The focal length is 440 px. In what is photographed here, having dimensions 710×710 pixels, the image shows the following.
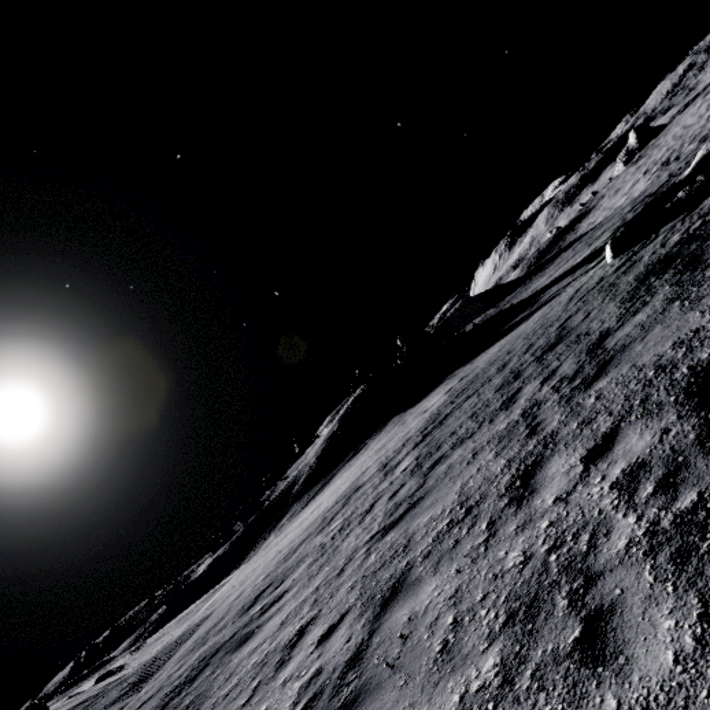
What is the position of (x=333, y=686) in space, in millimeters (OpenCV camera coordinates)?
(-207, 3375, 4687)

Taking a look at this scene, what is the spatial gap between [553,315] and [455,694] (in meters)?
13.2

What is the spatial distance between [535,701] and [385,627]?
8.12ft

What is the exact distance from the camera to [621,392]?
544 centimetres

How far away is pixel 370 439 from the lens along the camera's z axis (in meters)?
23.5

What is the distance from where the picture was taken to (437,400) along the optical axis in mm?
17150

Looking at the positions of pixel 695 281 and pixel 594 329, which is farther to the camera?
pixel 594 329

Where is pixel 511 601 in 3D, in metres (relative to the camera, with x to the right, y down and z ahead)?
(1.29, 2.00, 3.66)

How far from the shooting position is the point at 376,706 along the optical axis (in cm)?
385

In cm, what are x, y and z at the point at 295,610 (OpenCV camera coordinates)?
(-104, 453, 810)

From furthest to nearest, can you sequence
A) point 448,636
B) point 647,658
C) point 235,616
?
point 235,616
point 448,636
point 647,658

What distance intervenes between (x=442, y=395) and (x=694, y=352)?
12.8 meters

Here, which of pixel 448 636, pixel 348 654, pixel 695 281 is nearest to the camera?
pixel 448 636

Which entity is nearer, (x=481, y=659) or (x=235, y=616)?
(x=481, y=659)

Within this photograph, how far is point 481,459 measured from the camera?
731 centimetres

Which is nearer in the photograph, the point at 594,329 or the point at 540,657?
the point at 540,657

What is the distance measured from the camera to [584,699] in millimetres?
2482

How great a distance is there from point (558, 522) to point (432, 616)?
59.9 inches

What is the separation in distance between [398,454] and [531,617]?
10.6m

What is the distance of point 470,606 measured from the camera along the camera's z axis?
13.2 feet

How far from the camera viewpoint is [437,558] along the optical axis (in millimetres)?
5381

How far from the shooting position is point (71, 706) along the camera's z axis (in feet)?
52.0

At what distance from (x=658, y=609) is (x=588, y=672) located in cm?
55
